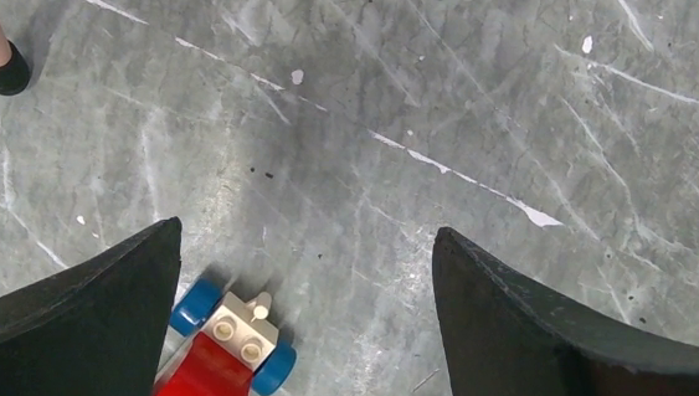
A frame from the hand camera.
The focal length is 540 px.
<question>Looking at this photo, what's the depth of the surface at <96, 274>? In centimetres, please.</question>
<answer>Around 10.0 centimetres</answer>
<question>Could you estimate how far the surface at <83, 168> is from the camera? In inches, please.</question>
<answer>Around 10.1 inches</answer>
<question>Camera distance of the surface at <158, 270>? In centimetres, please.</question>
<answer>Around 12.8 centimetres</answer>
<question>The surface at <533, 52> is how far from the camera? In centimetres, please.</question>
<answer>Around 26.1 centimetres</answer>
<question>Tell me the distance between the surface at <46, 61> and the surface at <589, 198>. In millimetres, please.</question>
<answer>Around 275 millimetres</answer>
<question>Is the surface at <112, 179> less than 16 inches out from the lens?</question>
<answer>Yes</answer>
